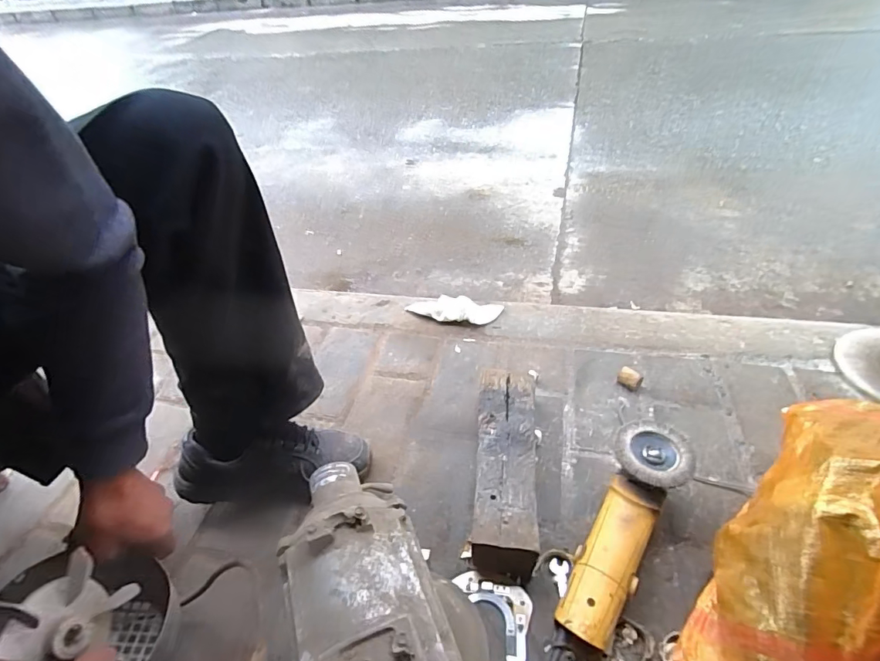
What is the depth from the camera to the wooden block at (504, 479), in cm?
65.1
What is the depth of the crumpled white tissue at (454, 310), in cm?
97.0
